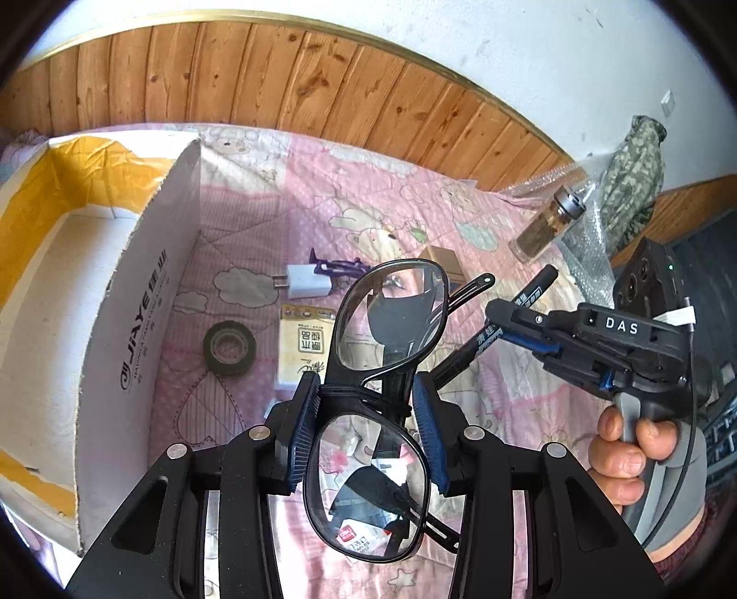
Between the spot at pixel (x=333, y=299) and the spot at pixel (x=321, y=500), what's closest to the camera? Depth-wise, of the spot at pixel (x=333, y=299) and the spot at pixel (x=321, y=500), the nearer is the spot at pixel (x=321, y=500).
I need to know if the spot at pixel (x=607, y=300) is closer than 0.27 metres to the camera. No
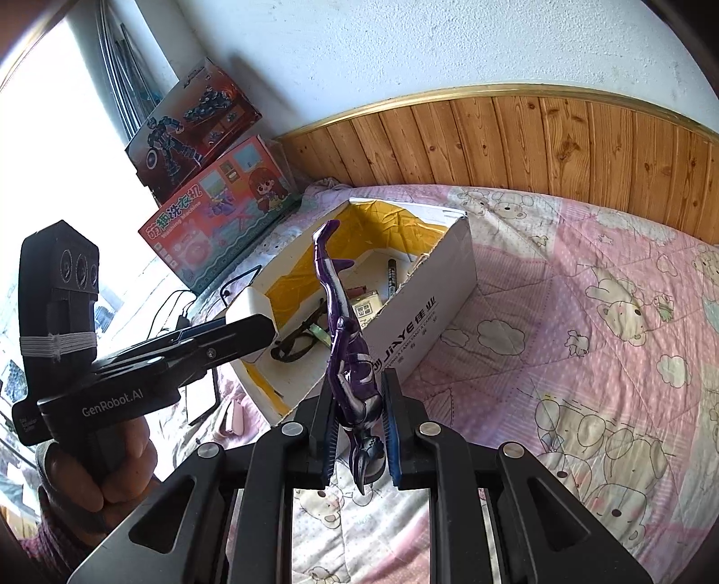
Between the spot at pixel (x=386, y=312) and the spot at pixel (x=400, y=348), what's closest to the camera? Depth-wise, of the spot at pixel (x=386, y=312) and the spot at pixel (x=400, y=348), the nearer is the spot at pixel (x=386, y=312).
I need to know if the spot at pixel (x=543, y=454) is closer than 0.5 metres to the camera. Yes
